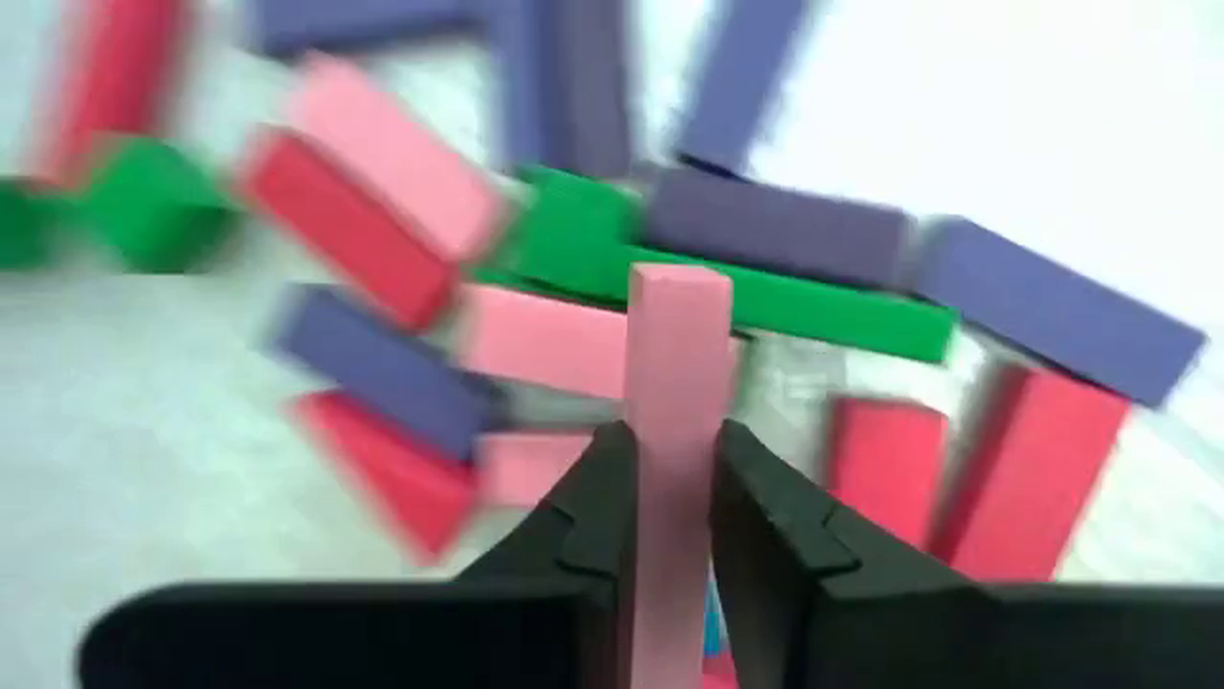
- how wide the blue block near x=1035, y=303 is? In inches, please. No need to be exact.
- 1 in
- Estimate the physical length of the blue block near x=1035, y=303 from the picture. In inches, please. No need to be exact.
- 3 in
